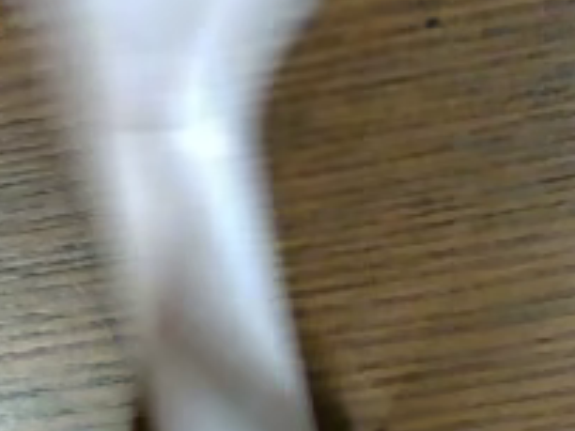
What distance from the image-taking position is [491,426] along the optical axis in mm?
92

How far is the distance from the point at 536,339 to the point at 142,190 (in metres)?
0.040

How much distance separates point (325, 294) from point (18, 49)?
35 millimetres

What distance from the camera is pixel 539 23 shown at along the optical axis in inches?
2.90

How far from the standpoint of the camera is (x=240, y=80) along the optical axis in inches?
2.98

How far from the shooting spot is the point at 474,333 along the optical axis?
87 millimetres

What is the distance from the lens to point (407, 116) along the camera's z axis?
7.7 centimetres

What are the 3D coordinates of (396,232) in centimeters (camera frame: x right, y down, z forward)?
(1.0, 0.1, 8.2)

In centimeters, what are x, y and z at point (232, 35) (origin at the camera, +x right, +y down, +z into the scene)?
(-0.5, -1.5, 7.4)

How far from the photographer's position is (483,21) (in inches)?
2.90

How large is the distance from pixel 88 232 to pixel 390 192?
2.7 cm

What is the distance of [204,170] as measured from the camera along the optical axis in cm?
7.9

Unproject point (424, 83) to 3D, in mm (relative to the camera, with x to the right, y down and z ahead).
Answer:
(11, -11, 76)

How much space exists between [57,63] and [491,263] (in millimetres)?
42

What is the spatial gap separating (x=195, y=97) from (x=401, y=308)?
2.8cm

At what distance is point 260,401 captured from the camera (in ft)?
0.290

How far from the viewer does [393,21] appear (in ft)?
0.241
